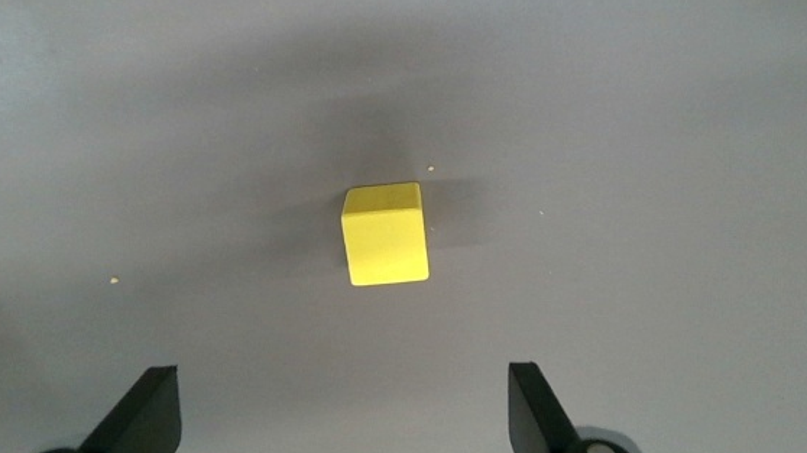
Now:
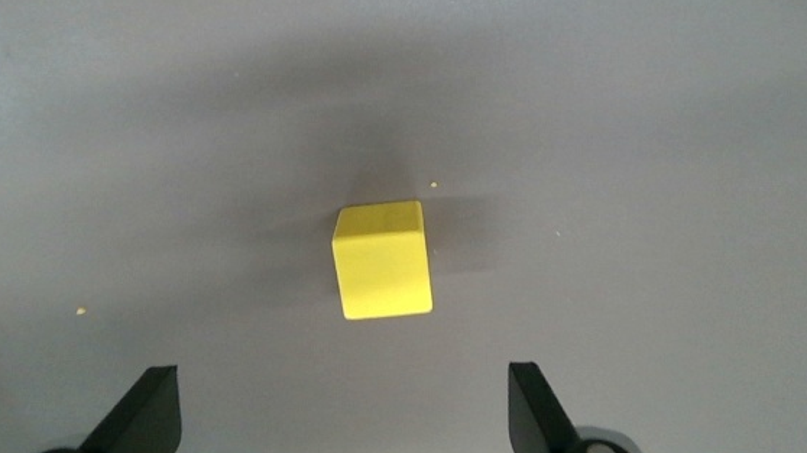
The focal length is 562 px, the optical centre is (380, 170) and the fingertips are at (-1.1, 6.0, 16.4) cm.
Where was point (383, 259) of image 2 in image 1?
[386, 233]
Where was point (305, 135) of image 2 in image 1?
[317, 123]
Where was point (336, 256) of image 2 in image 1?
[344, 231]
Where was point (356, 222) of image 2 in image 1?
[362, 201]
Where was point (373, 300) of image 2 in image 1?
[377, 269]
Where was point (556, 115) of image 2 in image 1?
[541, 107]
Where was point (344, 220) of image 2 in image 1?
[351, 199]
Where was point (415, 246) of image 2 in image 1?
[414, 223]
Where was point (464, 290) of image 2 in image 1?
[458, 261]
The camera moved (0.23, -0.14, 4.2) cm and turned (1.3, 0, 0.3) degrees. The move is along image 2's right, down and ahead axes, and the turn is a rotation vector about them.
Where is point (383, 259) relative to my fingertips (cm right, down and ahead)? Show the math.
Match in image 1: (386, 233)
Lens distortion: small
Corrected for the turn = (386, 233) rotated by (-1.3, 0, -0.3) degrees = (386, 246)
Disparity in y = 246 - 259 = -13 px
Pixels from centre = 246 - 170 = 76 px
Depth = (focal length · move down - pixels from centre · move ahead) / disparity = (562 · (-0.14) - 76 · 4.2) / (-13) = (-78.68 - 319.2) / (-13) = -397.88 / (-13) = 30.6 cm
Right of the camera = (x - centre x) · depth / focal length = (383 - 380) · 30.6 / 562 = 0.2 cm
Down from the camera = (y - centre y) · depth / focal length = (259 - 170) · 30.6 / 562 = 4.8 cm
Offset = (right, down, depth) - fingertips = (0.2, 4.8, 30.6) - (-1.1, 6.0, 16.4) = (1.3, -1.2, 14.2) cm
If I closed now, would that point be between the fingertips? no
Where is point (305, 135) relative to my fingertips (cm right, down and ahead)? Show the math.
Match in image 1: (317, 123)
Lens distortion: small
Corrected for the turn = (317, 123) rotated by (-1.3, 0, -0.3) degrees = (317, 136)
Disparity in x = 317 - 305 = 12 px
Pixels from centre = 317 - 380 = -63 px
Depth = (focal length · move right - pixels from centre · move ahead) / disparity = (562 · 0.23 - (-63) · 4.2) / 12 = (129.26 - (-264.6)) / 12 = 393.86 / 12 = 32.8 cm
Right of the camera = (x - centre x) · depth / focal length = (305 - 380) · 32.8 / 562 = -4.4 cm
Down from the camera = (y - centre y) · depth / focal length = (135 - 170) · 32.8 / 562 = -2.0 cm
Offset = (right, down, depth) - fingertips = (-4.4, -2.0, 32.8) - (-1.1, 6.0, 16.4) = (-3.3, -8.0, 16.4) cm
If I closed now, would that point be between the fingertips? no
